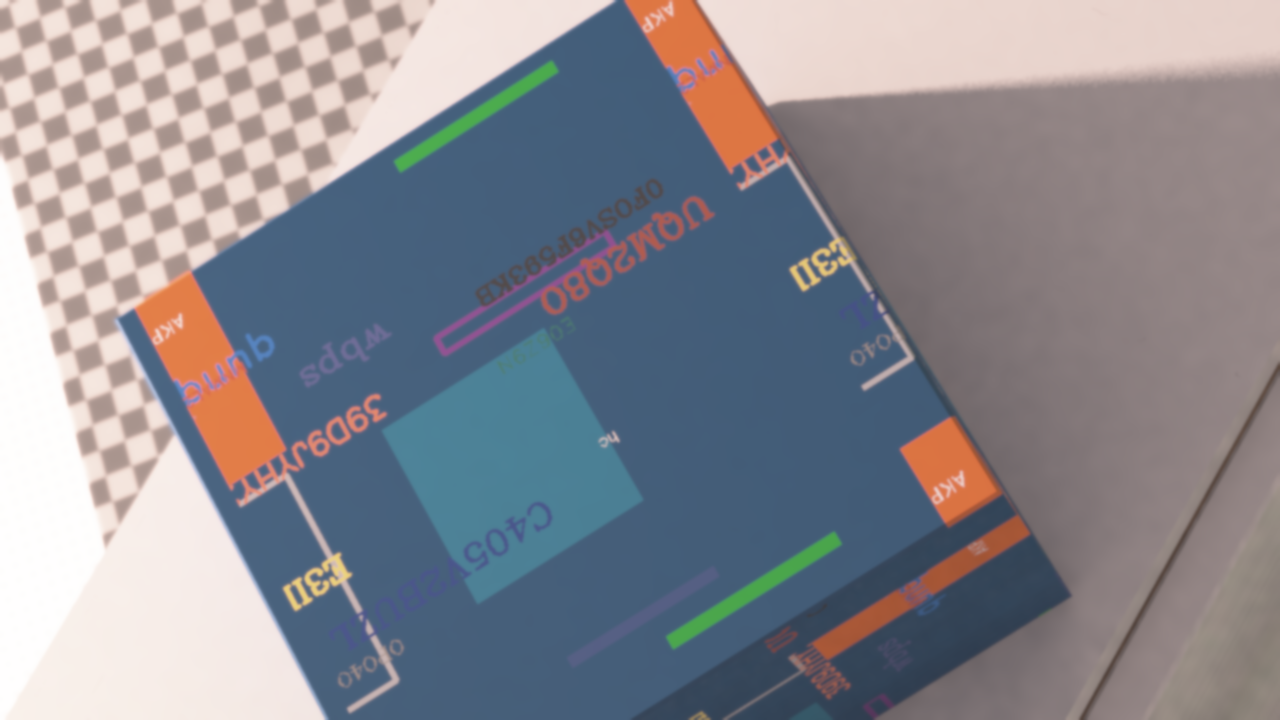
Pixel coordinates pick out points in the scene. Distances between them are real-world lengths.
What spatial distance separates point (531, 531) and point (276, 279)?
0.259ft

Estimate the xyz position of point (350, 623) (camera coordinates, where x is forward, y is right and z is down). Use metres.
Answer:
(0.813, -0.057, 0.052)

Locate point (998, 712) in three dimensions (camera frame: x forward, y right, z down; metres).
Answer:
(0.854, 0.074, 0.073)

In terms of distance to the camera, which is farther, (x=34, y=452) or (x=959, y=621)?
(x=34, y=452)

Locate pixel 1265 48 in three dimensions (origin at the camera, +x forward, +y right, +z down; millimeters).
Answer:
(883, 133, -66)

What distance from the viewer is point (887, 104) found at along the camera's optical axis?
2.960ft

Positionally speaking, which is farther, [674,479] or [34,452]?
[34,452]

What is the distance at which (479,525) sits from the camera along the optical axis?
0.812 metres

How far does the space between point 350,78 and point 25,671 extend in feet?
2.541

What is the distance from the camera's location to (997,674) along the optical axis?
0.856m

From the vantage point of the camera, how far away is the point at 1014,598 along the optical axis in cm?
84.0

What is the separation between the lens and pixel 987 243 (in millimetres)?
886

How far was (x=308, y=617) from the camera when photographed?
2.676 feet

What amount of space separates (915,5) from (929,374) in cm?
12.9

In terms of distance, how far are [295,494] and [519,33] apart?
152 mm

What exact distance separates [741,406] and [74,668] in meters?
0.190

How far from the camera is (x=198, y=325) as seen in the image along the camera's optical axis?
842 mm

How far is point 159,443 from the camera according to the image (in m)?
1.495

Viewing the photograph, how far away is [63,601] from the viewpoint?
2.218 m

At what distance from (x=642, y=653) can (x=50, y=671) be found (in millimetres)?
178
